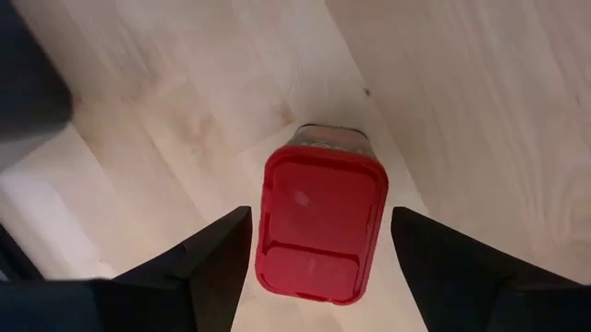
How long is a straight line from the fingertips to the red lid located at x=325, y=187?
1.2 centimetres
